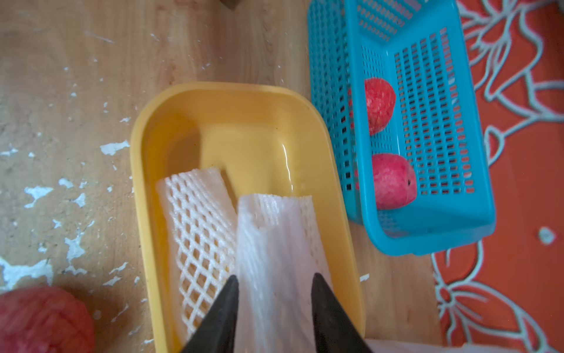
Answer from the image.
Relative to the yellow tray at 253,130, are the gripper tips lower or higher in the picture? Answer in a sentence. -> The gripper tips are lower in the picture.
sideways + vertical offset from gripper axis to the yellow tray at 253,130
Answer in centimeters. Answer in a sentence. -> The in-plane displacement from the gripper axis to the yellow tray at 253,130 amounts to 2.8 centimeters to the left and 2.6 centimeters up.
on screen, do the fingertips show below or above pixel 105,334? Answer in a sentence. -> In the image, the fingertips are above pixel 105,334.
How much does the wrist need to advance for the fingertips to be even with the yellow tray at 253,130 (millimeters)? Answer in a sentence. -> Along the gripper's pointing direction, the yellow tray at 253,130 lies ahead of the fingertips by 162 millimeters.
